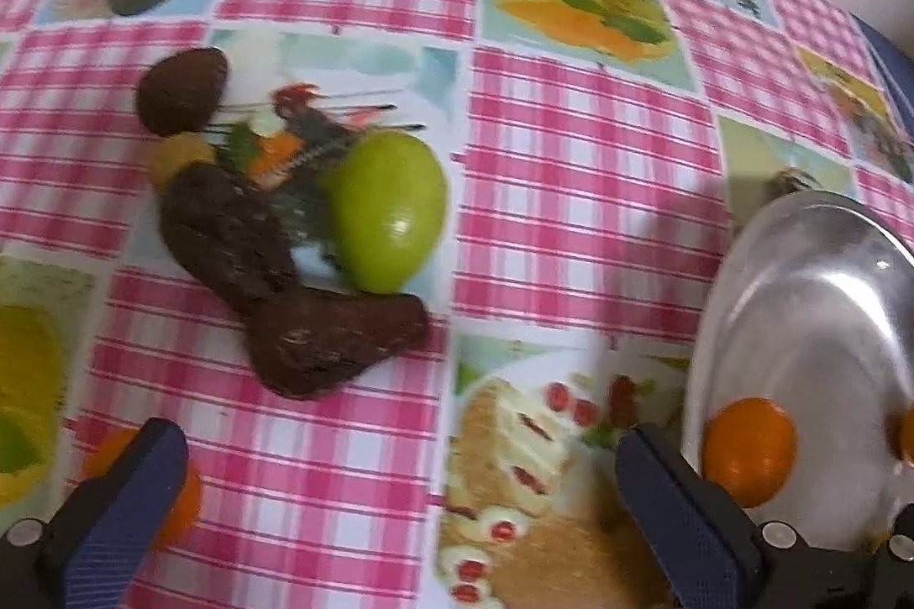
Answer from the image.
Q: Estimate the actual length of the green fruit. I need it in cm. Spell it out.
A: Five centimetres
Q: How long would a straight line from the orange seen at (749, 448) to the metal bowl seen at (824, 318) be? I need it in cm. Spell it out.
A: Eleven centimetres
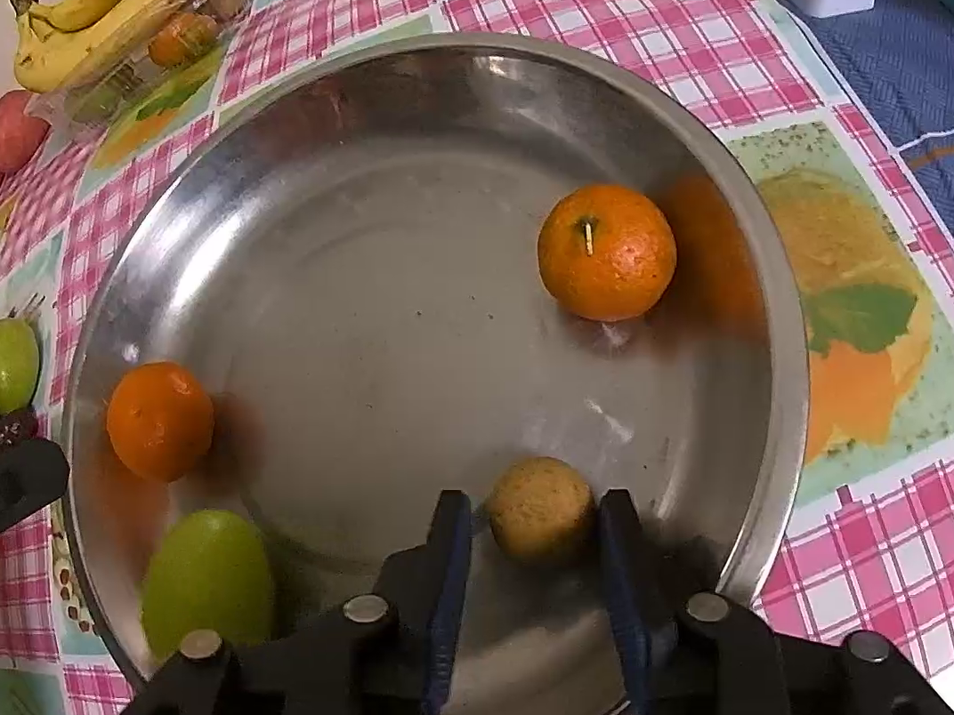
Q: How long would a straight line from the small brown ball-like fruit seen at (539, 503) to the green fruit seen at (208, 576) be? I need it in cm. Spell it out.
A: Eight centimetres
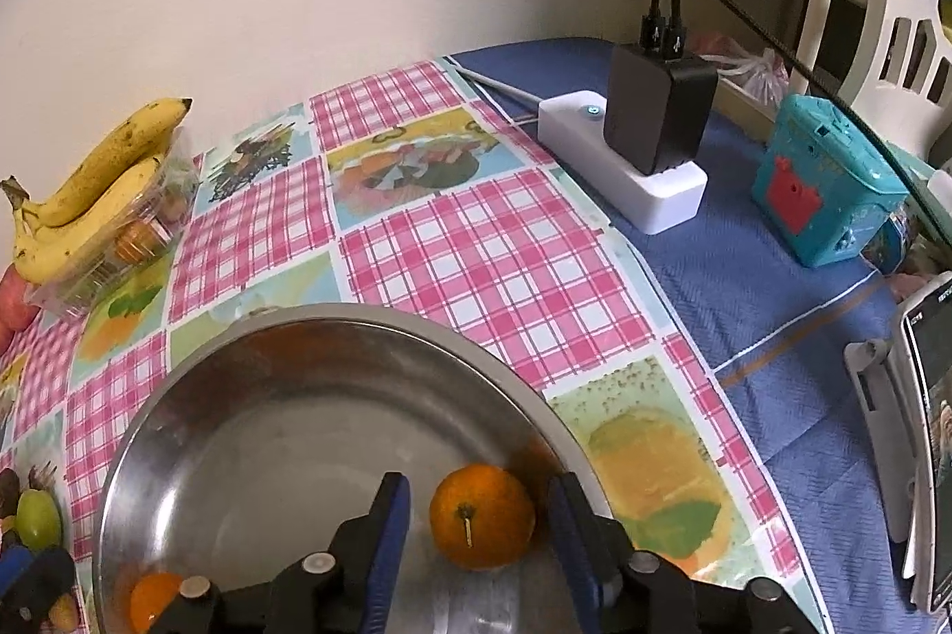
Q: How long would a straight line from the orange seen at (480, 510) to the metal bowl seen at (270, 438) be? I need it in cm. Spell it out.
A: Eleven centimetres
